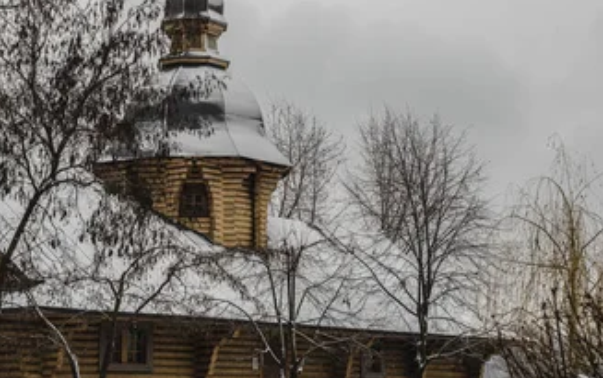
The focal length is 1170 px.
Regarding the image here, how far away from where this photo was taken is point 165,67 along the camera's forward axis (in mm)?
36781

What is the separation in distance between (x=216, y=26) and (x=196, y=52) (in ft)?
3.84

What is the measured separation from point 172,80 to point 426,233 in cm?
885

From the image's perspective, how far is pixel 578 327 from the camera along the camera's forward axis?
34.8 feet

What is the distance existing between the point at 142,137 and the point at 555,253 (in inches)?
417

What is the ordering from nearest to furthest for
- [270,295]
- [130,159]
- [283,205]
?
[130,159] → [270,295] → [283,205]

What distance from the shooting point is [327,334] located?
33059 mm

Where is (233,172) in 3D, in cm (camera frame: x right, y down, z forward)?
(-208, -51, 3566)

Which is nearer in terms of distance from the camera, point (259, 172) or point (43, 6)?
point (43, 6)

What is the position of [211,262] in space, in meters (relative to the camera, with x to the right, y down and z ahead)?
(-2.23, 1.82, 28.88)

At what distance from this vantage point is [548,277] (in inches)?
916

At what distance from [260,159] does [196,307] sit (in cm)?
722

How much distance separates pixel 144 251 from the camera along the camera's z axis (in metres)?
27.0

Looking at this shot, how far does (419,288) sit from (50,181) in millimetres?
12850

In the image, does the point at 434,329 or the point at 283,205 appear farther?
the point at 283,205

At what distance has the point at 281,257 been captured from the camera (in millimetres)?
31941

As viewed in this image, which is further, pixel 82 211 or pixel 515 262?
pixel 82 211

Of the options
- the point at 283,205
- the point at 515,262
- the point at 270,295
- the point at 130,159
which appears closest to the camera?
the point at 515,262

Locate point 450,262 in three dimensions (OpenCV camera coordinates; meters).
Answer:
(4.61, 2.28, 36.79)

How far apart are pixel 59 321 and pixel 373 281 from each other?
11900 mm

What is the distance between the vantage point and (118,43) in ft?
86.5

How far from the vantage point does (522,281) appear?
2424 centimetres

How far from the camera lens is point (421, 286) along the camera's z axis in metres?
34.2
